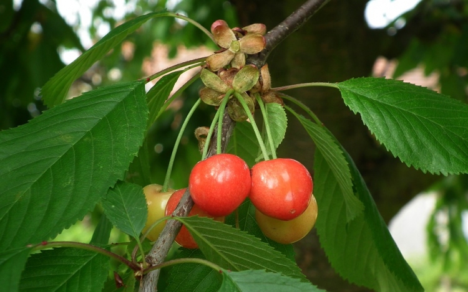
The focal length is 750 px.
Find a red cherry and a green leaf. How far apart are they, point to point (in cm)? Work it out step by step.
Red cherry: pixel (219, 183), depth ~ 24.1 cm
Green leaf: pixel (236, 248), depth ~ 25.2 cm
Offset across the image ~ 2.3 cm
Depth offset = 25.2 - 24.1 = 1.1 cm
Straight-line distance = sqrt(offset across the image**2 + depth offset**2) = sqrt(2.3**2 + 1.1**2) = 2.5 cm
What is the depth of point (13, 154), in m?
0.256
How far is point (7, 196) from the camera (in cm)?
24.4
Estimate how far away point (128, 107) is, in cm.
27.4
